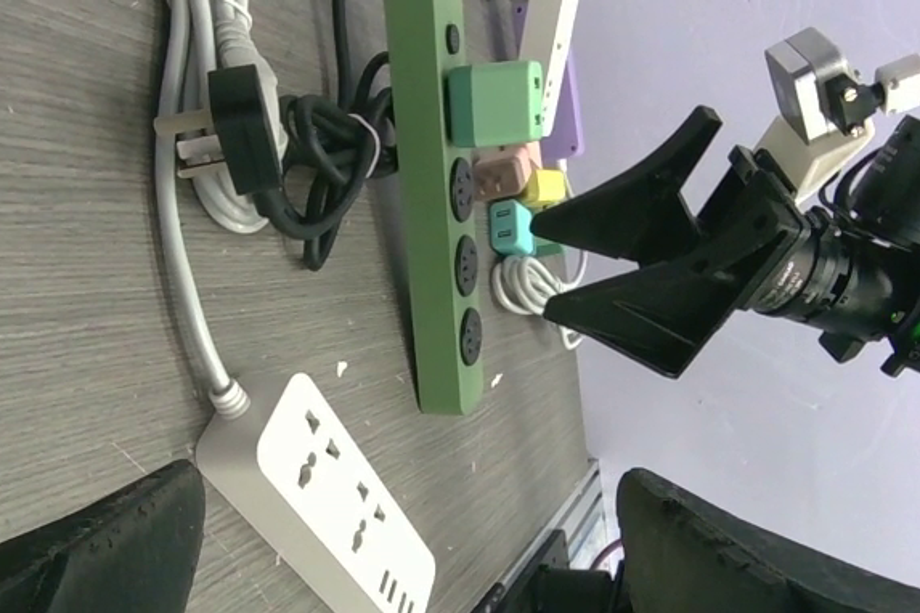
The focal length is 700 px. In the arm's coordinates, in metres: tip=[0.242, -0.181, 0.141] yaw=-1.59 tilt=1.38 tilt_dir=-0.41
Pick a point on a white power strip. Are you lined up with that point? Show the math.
White power strip: pixel (284, 464)
Spot straight below the gripper: (27, 501)
Error right in the image ≈ 0.083 m
Error up in the image ≈ 0.021 m
Image right, in the arm's axes = (cos(yaw), sin(yaw)) = (cos(-1.59), sin(-1.59)) = (-0.019, -1.000)
Image up, in the arm's axes = (-sin(yaw), cos(yaw)) = (1.000, -0.019)
Move = error right × image right + error up × image up = 0.083 × (-0.019, -1.000) + 0.021 × (1.000, -0.019) = (0.019, -0.083) m
Goal = tip + move = (0.242, -0.181) + (0.019, -0.083) = (0.261, -0.264) m
Distance to move = √(0.019² + (-0.083)²) = 0.085 m
Lined up (within 0.02 m)? 0.085 ≥ 0.02, so no
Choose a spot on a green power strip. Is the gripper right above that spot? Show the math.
Green power strip: pixel (426, 31)
Spot straight below the gripper: (27, 501)
Error right in the image ≈ 0.133 m
Error up in the image ≈ 0.250 m
Image right, in the arm's axes = (cos(yaw), sin(yaw)) = (cos(-1.59), sin(-1.59)) = (-0.019, -1.000)
Image up, in the arm's axes = (-sin(yaw), cos(yaw)) = (1.000, -0.019)
Move = error right × image right + error up × image up = 0.133 × (-0.019, -1.000) + 0.250 × (1.000, -0.019) = (0.247, -0.138) m
Goal = tip + move = (0.242, -0.181) + (0.247, -0.138) = (0.489, -0.319) m
Distance to move = √(0.247² + (-0.138)²) = 0.283 m
Lined up (within 0.02 m)? 0.283 ≥ 0.02, so no
